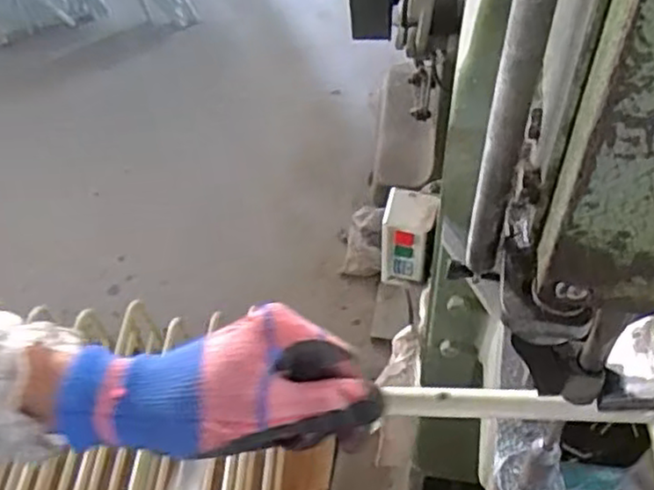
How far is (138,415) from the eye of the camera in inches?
12.52

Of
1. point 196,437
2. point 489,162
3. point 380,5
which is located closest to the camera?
point 489,162

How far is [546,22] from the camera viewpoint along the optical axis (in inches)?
6.51

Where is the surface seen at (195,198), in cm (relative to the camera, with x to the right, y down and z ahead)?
(-38.0, -13.9, 208.8)

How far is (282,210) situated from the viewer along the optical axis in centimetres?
197.4

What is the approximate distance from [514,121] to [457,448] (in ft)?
3.242

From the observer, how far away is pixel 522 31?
0.554ft

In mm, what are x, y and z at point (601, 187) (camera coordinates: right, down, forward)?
(64, -13, 155)

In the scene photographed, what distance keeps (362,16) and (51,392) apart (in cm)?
110.1

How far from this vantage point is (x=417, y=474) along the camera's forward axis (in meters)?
1.126

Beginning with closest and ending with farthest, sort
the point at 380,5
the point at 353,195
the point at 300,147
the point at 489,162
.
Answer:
the point at 489,162
the point at 380,5
the point at 353,195
the point at 300,147

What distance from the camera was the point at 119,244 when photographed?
2.144 meters

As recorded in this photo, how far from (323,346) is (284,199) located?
164.9cm

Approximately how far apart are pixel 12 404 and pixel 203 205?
69.66 inches

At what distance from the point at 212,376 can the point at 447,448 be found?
86.5 centimetres

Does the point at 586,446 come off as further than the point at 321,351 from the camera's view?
Yes

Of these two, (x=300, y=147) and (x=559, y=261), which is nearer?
(x=559, y=261)

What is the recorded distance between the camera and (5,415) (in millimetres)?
339

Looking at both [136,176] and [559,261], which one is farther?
[136,176]

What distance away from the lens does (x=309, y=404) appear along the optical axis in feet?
1.044

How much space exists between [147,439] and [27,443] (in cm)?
6.8

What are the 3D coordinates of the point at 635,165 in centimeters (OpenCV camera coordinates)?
(6.9, -1.8, 14.8)

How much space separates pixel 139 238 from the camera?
2.107 metres
